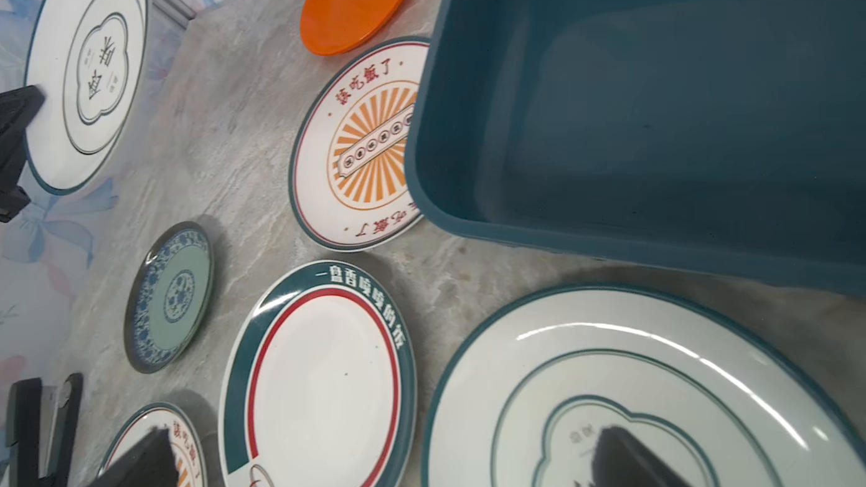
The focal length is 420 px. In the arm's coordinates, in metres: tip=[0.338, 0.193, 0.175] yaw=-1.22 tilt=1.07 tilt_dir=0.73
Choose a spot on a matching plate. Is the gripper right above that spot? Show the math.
Matching plate: at (355, 208)
Spot straight below the gripper: (559, 454)
Error right in the image: about -0.134 m
Error up in the image: about 0.169 m
Image right, in the arm's axes = (cos(yaw), sin(yaw)) = (cos(-1.22), sin(-1.22)) = (0.344, -0.939)
Image up, in the arm's axes = (-sin(yaw), cos(yaw)) = (0.939, 0.344)
Move = error right * image right + error up * image up = -0.134 * (0.344, -0.939) + 0.169 * (0.939, 0.344) = (0.113, 0.184) m
New position = tip + move = (0.338, 0.193) + (0.113, 0.184) = (0.451, 0.377) m
Length of the move = sqrt(0.113^2 + 0.184^2) = 0.216 m
Lined up (within 0.02 m)? 0.216 >= 0.02, so no
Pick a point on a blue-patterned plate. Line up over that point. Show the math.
Blue-patterned plate: at (173, 281)
Spot straight below the gripper: (559, 454)
Error right in the image: about -0.386 m
Error up in the image: about 0.156 m
Image right, in the arm's axes = (cos(yaw), sin(yaw)) = (cos(-1.22), sin(-1.22)) = (0.344, -0.939)
Image up, in the arm's axes = (-sin(yaw), cos(yaw)) = (0.939, 0.344)
Move = error right * image right + error up * image up = -0.386 * (0.344, -0.939) + 0.156 * (0.939, 0.344) = (0.014, 0.416) m
New position = tip + move = (0.338, 0.193) + (0.014, 0.416) = (0.352, 0.609) m
Length of the move = sqrt(0.014^2 + 0.416^2) = 0.416 m
Lined up already (within 0.02 m)? 0.416 >= 0.02, so no
